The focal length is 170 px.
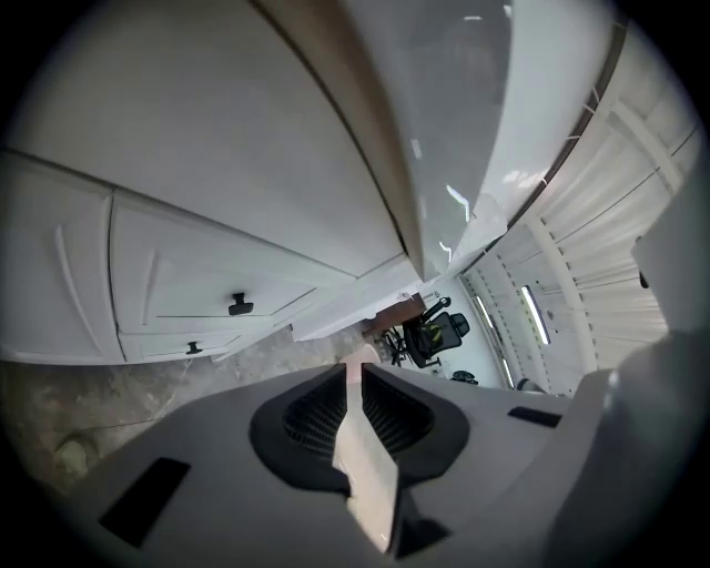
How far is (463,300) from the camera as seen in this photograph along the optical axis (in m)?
5.417

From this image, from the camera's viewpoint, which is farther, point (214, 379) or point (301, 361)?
point (301, 361)

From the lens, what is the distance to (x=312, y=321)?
2.974ft

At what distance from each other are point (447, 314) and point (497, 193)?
65.53 inches

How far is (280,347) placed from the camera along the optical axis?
0.834 metres

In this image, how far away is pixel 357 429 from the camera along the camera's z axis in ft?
3.220

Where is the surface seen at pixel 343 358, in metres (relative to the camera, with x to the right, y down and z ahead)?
(-0.083, 0.560, 1.205)

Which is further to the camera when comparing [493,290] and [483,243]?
[493,290]

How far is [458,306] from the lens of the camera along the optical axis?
17.692 ft

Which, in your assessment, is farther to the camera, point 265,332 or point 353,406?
point 353,406

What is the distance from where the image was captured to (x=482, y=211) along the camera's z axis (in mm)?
667

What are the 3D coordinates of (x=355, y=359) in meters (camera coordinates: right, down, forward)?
(0.008, 0.523, 1.107)

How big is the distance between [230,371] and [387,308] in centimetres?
148.8

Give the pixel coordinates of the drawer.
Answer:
[179, 279]

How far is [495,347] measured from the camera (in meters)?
4.583

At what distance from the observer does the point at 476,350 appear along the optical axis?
481.8cm

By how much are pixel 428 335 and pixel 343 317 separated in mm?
1623

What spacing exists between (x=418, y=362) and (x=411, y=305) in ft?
2.547
